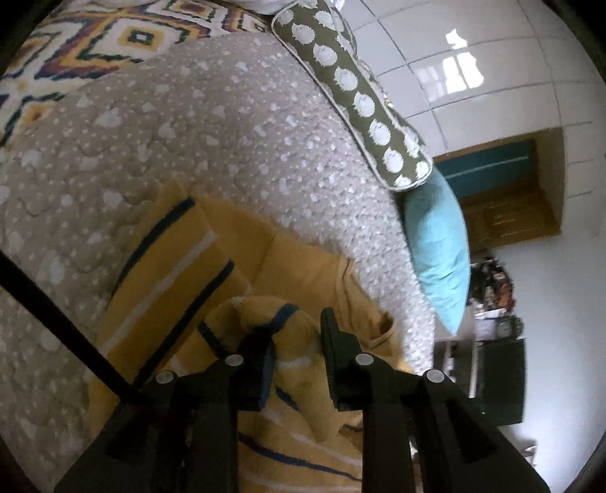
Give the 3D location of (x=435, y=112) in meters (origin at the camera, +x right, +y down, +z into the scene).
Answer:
(1.088, -1.158, 1.402)

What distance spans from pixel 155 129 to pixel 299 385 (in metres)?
0.178

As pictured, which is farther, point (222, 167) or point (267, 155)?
point (267, 155)

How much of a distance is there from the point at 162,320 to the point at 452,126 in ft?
7.205

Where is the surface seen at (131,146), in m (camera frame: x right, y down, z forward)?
(-0.105, -0.068, 0.106)

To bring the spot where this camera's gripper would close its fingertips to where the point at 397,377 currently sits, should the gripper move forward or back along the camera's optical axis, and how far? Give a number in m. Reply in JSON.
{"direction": "back", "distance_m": 0.059}

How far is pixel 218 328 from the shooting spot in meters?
0.101

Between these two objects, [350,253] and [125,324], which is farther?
[350,253]

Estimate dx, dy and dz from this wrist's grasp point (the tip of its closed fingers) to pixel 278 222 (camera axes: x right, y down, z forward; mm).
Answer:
(-19, -63, 69)

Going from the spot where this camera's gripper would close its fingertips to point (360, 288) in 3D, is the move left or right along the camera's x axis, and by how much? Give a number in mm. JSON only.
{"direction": "right", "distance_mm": 70}

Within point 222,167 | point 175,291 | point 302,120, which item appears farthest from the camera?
point 302,120

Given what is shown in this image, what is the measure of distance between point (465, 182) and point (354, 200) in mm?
3164

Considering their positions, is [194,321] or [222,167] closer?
[194,321]

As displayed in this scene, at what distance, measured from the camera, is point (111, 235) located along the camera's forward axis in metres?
0.094

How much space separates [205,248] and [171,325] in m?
0.043

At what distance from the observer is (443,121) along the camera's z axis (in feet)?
4.706

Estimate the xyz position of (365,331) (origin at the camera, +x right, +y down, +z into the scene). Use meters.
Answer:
(0.077, 0.091, 0.263)

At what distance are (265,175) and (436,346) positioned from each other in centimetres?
192.6

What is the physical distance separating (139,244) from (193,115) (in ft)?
0.384

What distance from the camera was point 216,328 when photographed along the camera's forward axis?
0.100 meters

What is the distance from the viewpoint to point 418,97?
136.5 cm

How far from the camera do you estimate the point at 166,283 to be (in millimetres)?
96

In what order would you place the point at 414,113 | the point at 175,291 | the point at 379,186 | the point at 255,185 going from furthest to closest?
the point at 414,113
the point at 379,186
the point at 255,185
the point at 175,291

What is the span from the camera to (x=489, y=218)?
2.167m

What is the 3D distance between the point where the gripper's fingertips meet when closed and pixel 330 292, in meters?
0.090

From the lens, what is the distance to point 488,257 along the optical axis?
1870 mm

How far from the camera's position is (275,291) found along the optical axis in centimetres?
16.9
